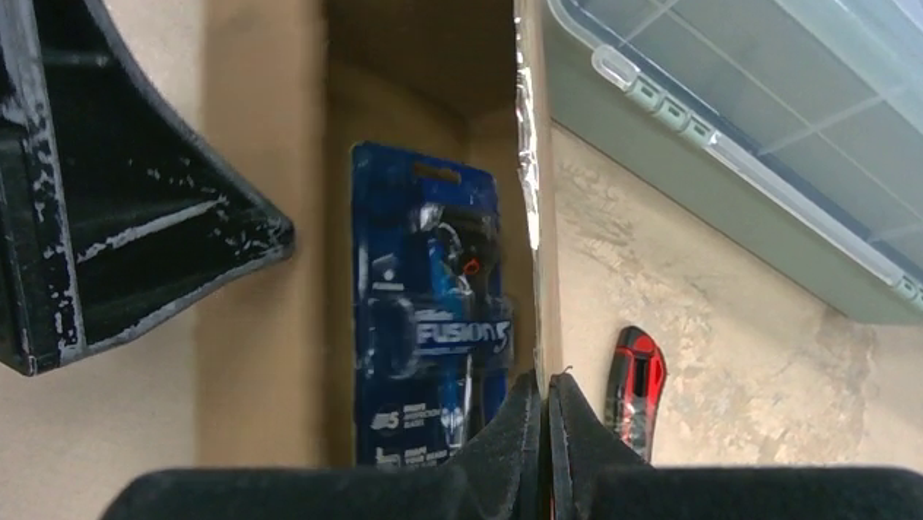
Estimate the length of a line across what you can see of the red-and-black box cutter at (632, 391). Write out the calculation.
Real size: about 3.7 cm
Edge pixels: (608, 387), (660, 397)
Size in the image = sqrt((660 - 608)^2 + (397 - 387)^2) = 53 px
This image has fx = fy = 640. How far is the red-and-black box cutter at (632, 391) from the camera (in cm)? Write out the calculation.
Distance from the camera = focal length * real size / size in the image = 640 * 3.7 / 53 = 44.7 cm
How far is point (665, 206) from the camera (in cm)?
48.5
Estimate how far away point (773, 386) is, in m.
0.513
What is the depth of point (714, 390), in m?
0.483
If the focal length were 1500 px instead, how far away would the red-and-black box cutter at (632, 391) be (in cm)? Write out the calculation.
Distance from the camera = focal length * real size / size in the image = 1500 * 3.7 / 53 = 104.7 cm
